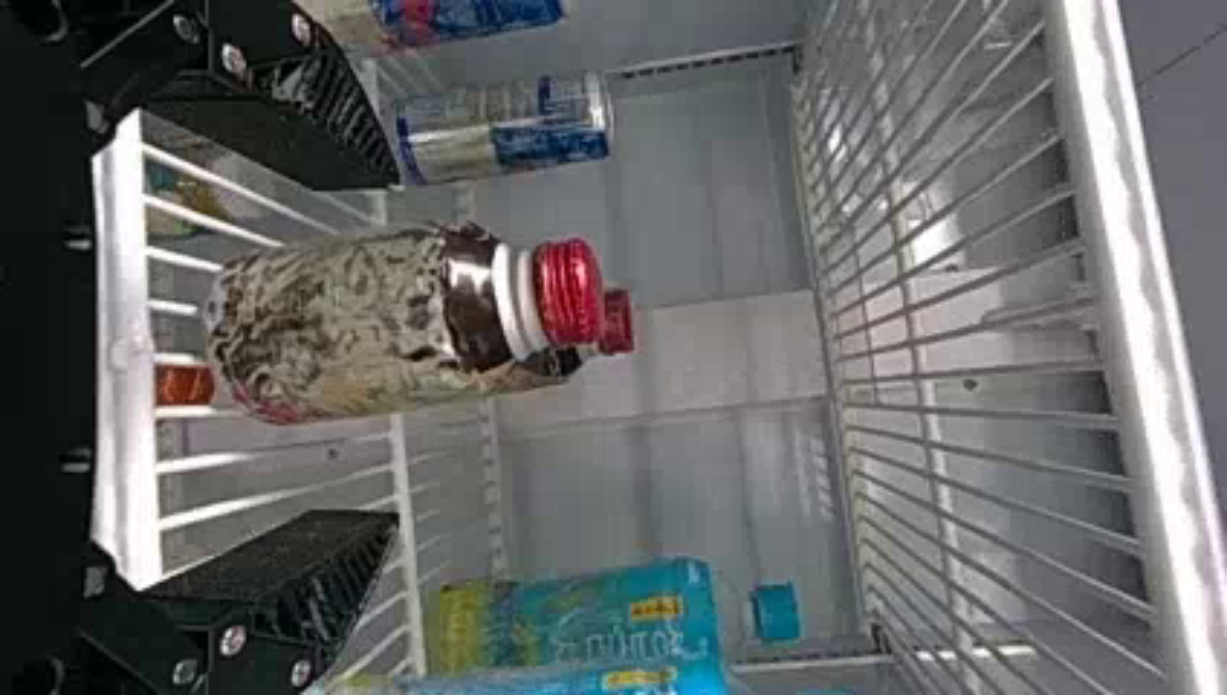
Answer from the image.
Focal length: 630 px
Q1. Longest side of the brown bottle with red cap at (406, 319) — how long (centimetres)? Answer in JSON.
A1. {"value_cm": 13.3}

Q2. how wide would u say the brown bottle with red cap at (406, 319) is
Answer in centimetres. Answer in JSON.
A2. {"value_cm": 5.9}

